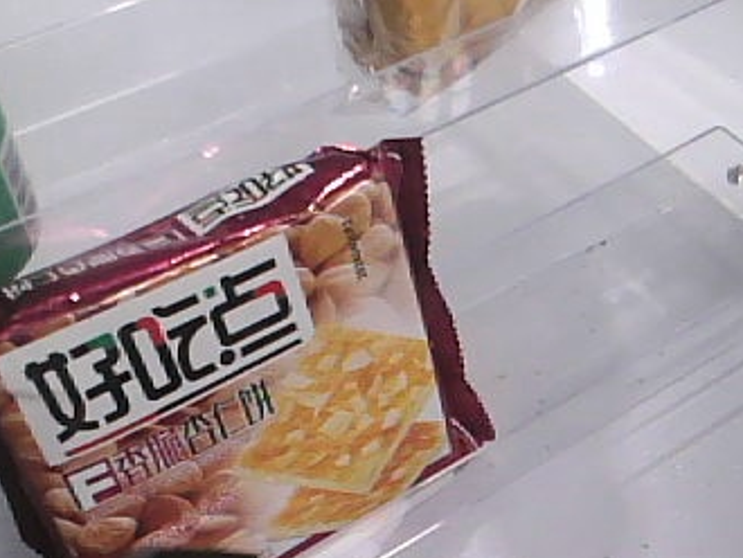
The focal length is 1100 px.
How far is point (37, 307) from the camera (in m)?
0.276
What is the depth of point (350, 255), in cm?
31.3
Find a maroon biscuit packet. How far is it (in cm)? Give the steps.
Position in the image: (230, 379)
Opposite edges: (2, 484), (440, 293)
Size in the image = sqrt((440 - 2)^2 + (484 - 293)^2) = 478 px
True size: about 13.7 cm
Depth = focal length * true size / size in the image = 1100 * 13.7 / 478 = 31.5 cm
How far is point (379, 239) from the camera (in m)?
0.317
